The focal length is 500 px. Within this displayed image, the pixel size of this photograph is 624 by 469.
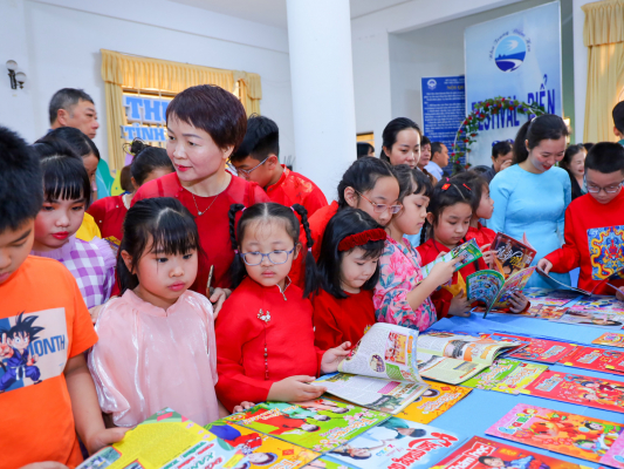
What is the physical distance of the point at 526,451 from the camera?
40.8 inches

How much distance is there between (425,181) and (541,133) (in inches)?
41.3

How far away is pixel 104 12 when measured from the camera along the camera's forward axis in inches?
283

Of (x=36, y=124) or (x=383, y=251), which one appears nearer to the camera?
(x=383, y=251)

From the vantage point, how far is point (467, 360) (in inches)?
61.5

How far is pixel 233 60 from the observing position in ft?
29.4

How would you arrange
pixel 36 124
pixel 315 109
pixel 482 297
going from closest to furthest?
pixel 482 297 < pixel 315 109 < pixel 36 124

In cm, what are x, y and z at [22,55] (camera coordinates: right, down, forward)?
(-361, -223, 635)

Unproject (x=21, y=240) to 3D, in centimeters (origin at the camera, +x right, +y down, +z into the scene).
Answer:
(-53, 1, 94)

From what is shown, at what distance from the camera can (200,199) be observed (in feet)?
5.61

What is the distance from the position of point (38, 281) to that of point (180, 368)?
455 millimetres

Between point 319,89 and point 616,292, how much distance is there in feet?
8.15

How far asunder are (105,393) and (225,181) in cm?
81

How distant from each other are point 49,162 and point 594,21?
745cm

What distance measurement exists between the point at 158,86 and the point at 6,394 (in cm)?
755

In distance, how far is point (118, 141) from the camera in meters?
7.47

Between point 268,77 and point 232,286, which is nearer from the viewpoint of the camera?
point 232,286

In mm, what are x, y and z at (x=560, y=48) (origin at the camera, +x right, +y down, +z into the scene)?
(3483, -2602, 6852)

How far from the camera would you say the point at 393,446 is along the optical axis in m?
1.08

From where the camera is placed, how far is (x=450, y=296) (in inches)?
85.2

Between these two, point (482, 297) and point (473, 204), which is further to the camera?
point (473, 204)

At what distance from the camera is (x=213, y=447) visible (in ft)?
3.30

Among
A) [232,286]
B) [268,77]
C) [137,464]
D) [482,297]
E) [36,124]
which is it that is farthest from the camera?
[268,77]
